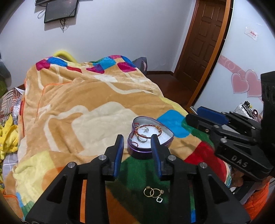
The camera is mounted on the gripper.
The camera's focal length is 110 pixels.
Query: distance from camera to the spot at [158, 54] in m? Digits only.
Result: 1.720
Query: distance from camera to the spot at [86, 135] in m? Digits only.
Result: 0.225
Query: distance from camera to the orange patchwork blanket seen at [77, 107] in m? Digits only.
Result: 0.267
